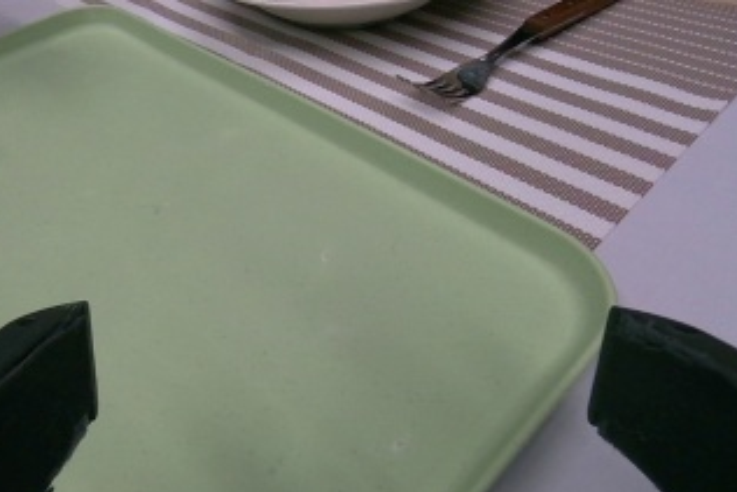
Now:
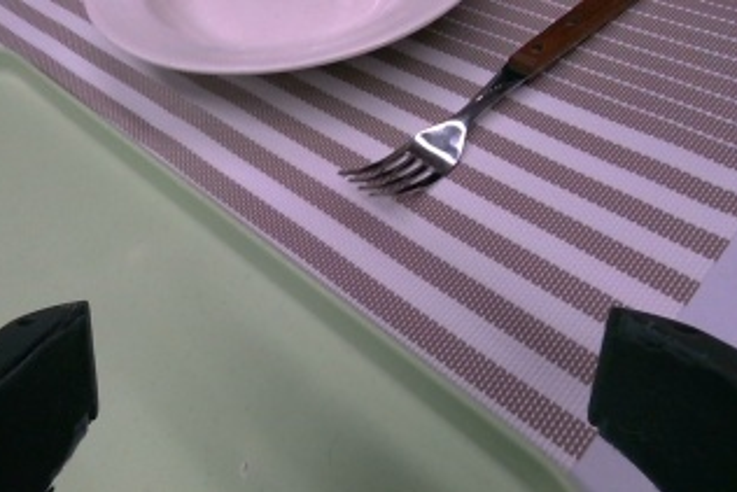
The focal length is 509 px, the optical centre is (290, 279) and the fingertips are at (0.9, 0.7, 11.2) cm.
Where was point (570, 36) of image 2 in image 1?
[570, 12]
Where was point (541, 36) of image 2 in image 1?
[549, 8]
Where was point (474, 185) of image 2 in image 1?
[498, 100]
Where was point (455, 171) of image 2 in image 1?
[482, 92]
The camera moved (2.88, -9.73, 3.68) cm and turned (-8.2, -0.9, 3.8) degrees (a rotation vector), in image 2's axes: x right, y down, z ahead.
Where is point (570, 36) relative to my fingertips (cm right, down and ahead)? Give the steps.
In image 1: (570, 12)
Lens distortion: small
Corrected for the turn = (570, 12) rotated by (8.2, 0.9, -3.8) degrees = (585, -113)
Disparity in y = -113 − 36 = -149 px
Pixels from centre = -113 − 279 = -392 px
Depth = (focal length × move down − pixels from centre × move ahead) / disparity = (509 × (-9.73) − (-392) × 3.68) / (-149) = (-4952.57 − (-1442.56)) / (-149) = -3510.01 / (-149) = 23.6 cm
Right of the camera ≈ 13.1 cm
Down from the camera ≈ -11.4 cm
Offset = (right, down, depth) − fingertips = (13.1, -11.4, 23.6) − (0.9, 0.7, 11.2) = (12.2, -12.1, 12.4) cm
Between the fingers? no
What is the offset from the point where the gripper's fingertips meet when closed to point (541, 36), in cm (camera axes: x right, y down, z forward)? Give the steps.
In image 1: (549, 8)
Lens distortion: small
Corrected for the turn = (549, 8) rotated by (8.2, 0.9, -3.8) degrees = (562, -116)
Disparity in y = -116 − 36 = -152 px
Pixels from centre = -116 − 279 = -395 px
Depth = (focal length × move down − pixels from centre × move ahead) / disparity = (509 × (-9.73) − (-395) × 3.68) / (-152) = (-4952.57 − (-1453.6)) / (-152) = -3498.97 / (-152) = 23.0 cm
Right of the camera ≈ 11.5 cm
Down from the camera ≈ -11.1 cm
Offset = (right, down, depth) − fingertips = (11.5, -11.1, 23.0) − (0.9, 0.7, 11.2) = (10.6, -11.8, 11.8) cm
Between the fingers? no
